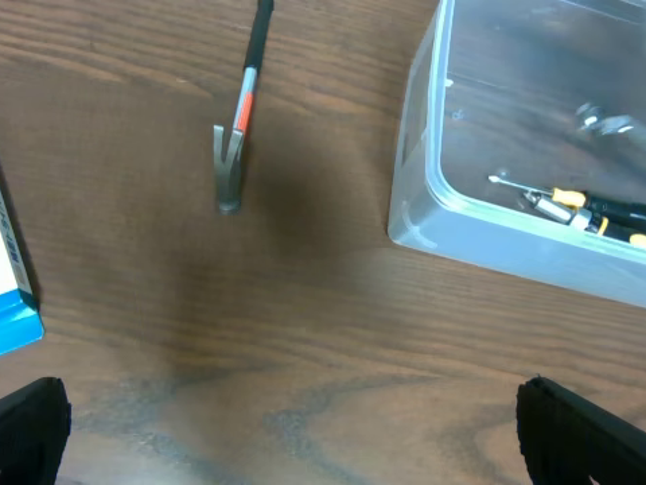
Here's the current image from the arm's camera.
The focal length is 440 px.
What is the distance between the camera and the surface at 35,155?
approximately 274 millimeters
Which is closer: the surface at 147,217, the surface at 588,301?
the surface at 147,217
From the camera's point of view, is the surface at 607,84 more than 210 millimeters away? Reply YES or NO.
YES
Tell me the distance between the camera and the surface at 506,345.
approximately 298 millimeters
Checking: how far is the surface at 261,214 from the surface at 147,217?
approximately 73 millimeters
